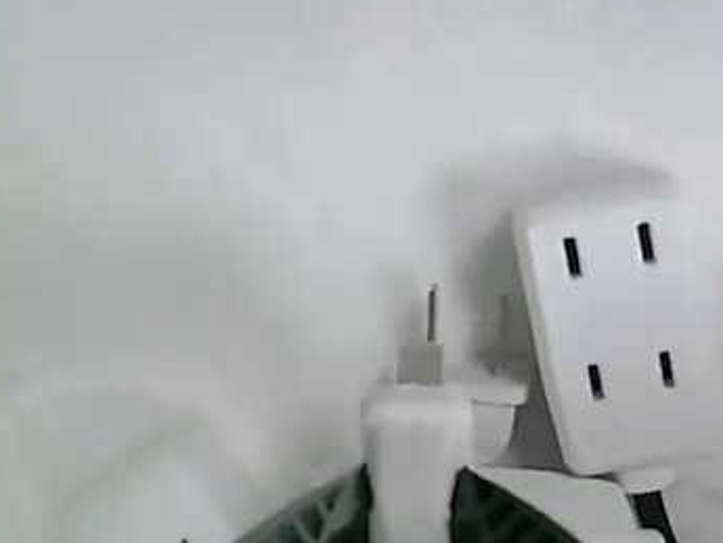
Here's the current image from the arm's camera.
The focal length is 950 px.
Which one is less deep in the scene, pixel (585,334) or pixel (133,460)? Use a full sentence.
Of pixel (585,334) and pixel (133,460), the camera is closer to pixel (585,334).
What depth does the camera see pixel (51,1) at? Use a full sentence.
In this image, the depth of pixel (51,1) is roughly 16.6 cm.
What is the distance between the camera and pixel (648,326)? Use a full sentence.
The depth at pixel (648,326) is 14.9 cm.
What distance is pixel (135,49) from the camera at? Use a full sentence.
From the viewpoint of this photo, pixel (135,49) is 16.7 cm away.
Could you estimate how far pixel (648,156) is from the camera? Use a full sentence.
The depth at pixel (648,156) is 16.0 cm.
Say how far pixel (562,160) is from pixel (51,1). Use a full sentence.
The distance separating pixel (562,160) and pixel (51,1) is roughly 9.0 cm.
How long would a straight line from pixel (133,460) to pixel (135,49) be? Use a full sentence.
The Euclidean distance from pixel (133,460) to pixel (135,49) measures 7.7 cm.
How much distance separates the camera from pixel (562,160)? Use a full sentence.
In this image, the depth of pixel (562,160) is roughly 16.2 cm.
